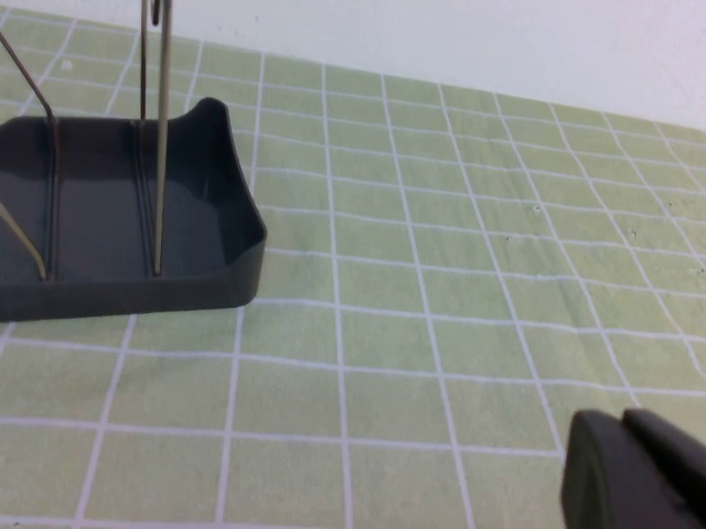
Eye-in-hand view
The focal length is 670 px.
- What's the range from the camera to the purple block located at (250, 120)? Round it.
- Not in view.
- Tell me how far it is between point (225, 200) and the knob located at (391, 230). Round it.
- Not found.
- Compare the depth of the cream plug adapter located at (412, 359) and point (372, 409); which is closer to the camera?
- Not in frame.
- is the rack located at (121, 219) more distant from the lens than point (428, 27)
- No.
